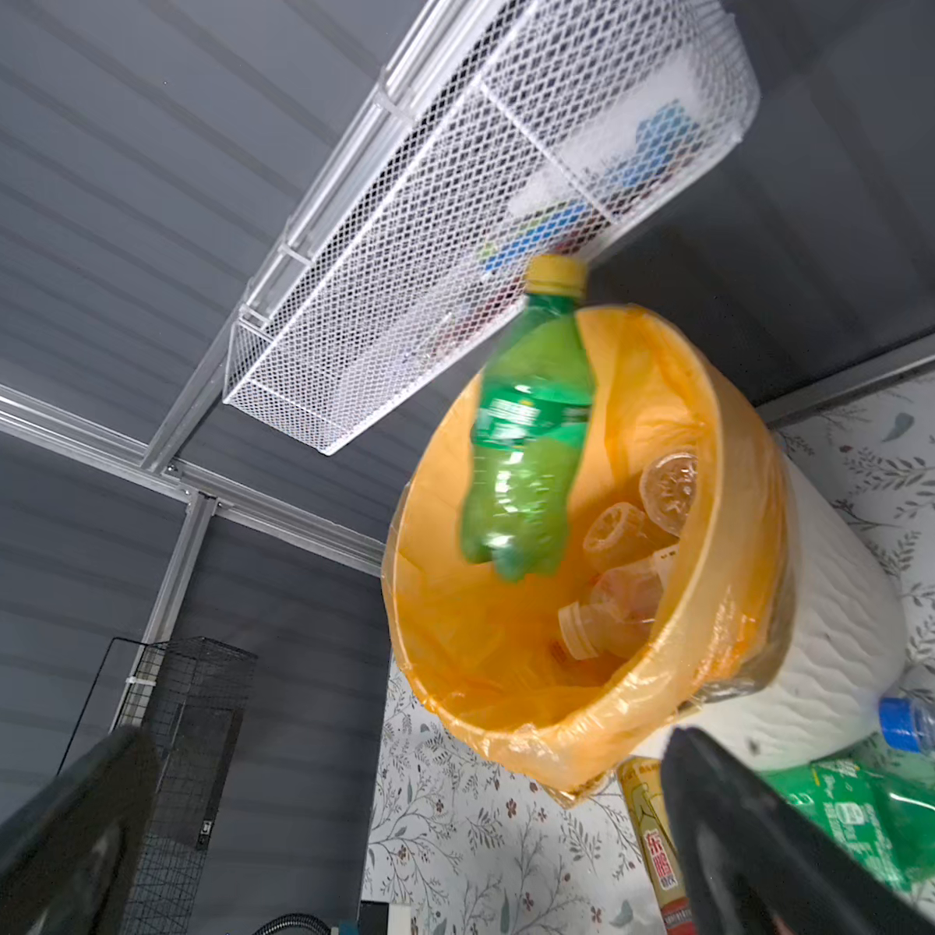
Would a leftward sideways sweep of the gripper, in the camera's view, be the direction that could clip the green plastic bottle located at 527,437?
no

Should the gripper head right in the camera's view if it wants to get sideways closer to the green plastic bottle located at 527,437?
yes

